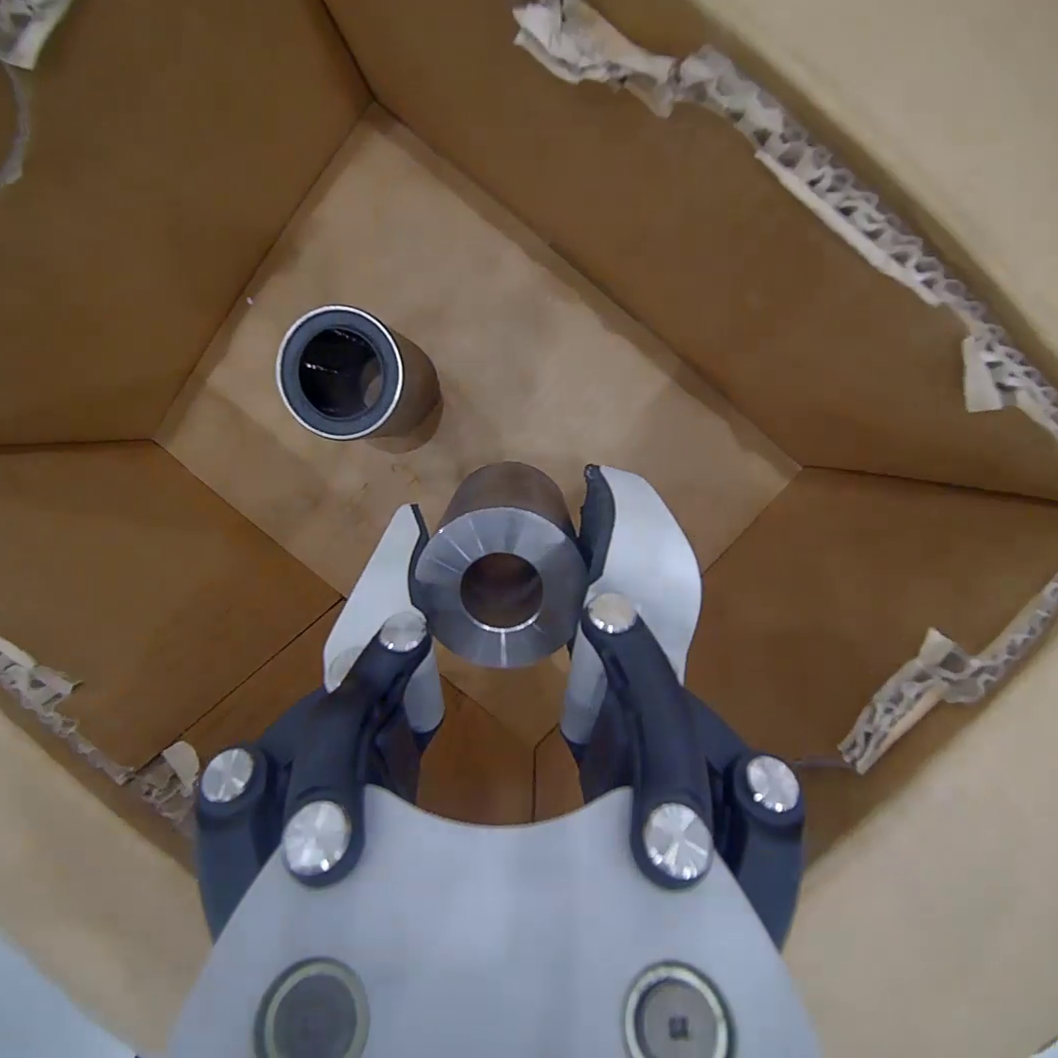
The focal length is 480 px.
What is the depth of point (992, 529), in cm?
12.6
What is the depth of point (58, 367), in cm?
18.4
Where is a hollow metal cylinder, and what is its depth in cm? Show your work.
Pixel: (501, 578)
Edges: (417, 591), (576, 545)
Span in pixels = √((576 - 417)² + (591 - 545)²) = 166 px
True span ≈ 3.4 cm
Distance from the camera = focal length · true span / span in pixels = 480 · 3.4 / 166 = 9.8 cm
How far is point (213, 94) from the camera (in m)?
0.160
